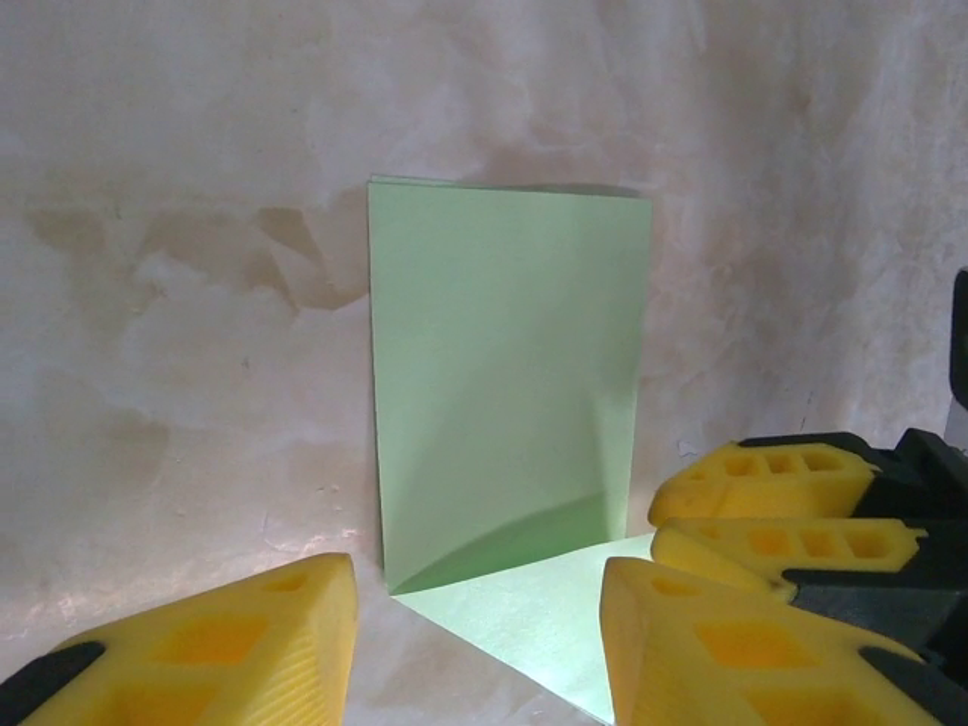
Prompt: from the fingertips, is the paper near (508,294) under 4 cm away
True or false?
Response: False.

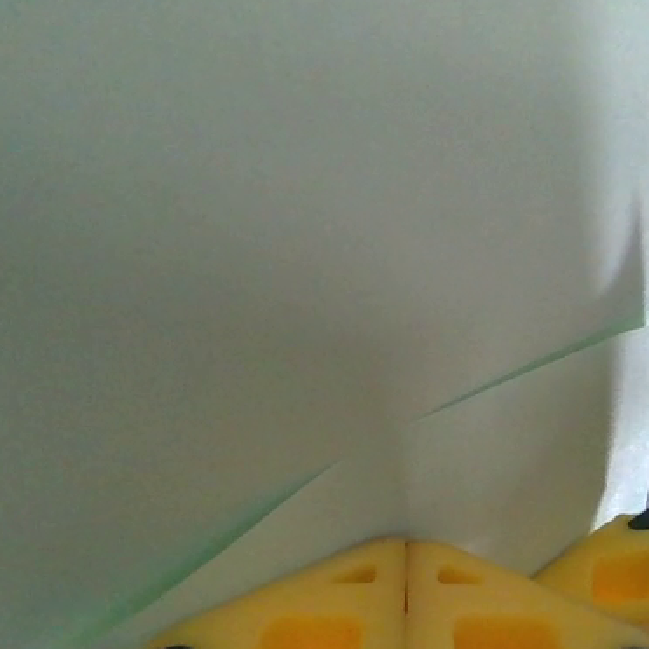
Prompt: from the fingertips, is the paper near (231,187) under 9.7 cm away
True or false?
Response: True.

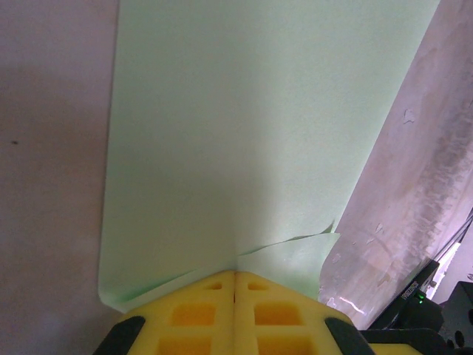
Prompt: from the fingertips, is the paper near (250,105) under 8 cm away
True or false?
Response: True.

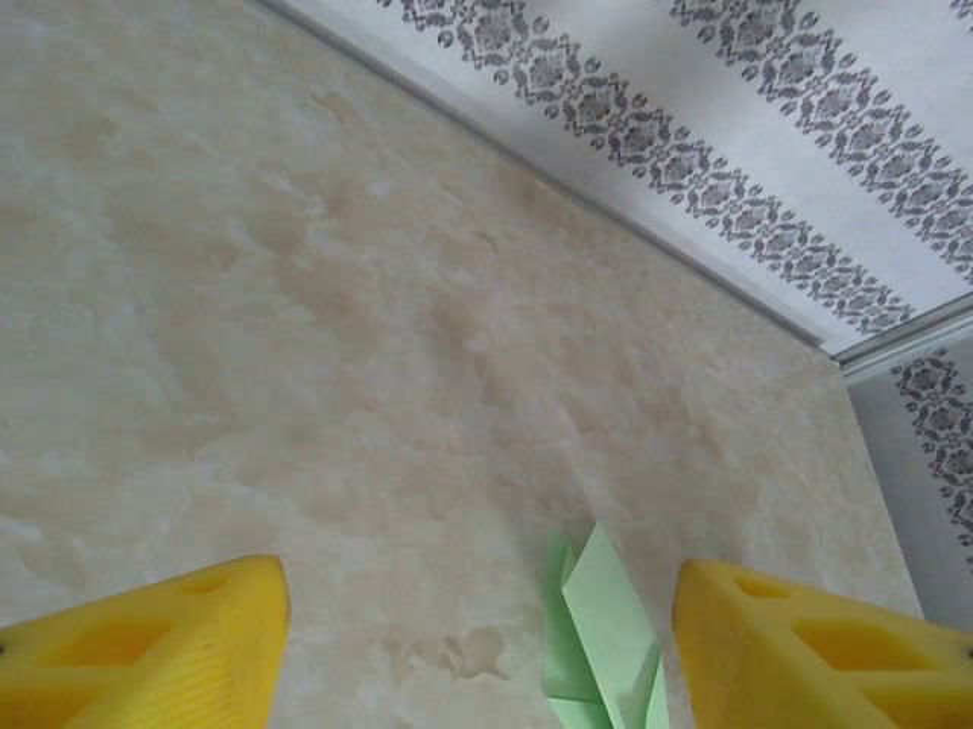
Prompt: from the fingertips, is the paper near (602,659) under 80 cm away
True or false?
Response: True.

